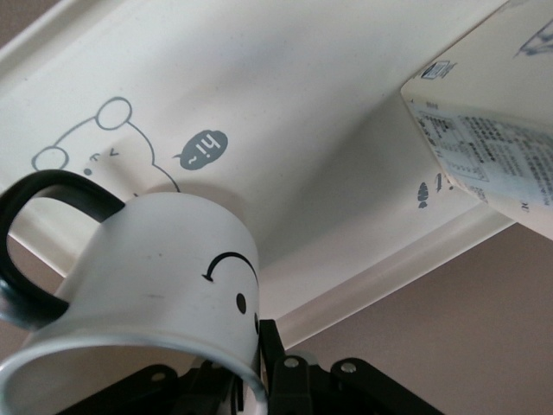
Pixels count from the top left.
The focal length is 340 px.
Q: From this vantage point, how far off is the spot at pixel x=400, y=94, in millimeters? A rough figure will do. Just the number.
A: 175
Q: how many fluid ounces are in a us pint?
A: there are 16 fluid ounces in a us pint.
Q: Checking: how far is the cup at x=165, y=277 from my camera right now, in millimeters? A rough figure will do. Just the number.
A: 114
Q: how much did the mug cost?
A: can't tell from a photo
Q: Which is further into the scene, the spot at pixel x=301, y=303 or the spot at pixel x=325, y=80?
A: spot at pixel x=301, y=303
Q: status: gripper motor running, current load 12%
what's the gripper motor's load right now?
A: the gripper motor's load is 12%.
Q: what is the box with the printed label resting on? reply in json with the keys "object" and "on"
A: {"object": "box with printed label", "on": "white tray"}
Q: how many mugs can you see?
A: just one
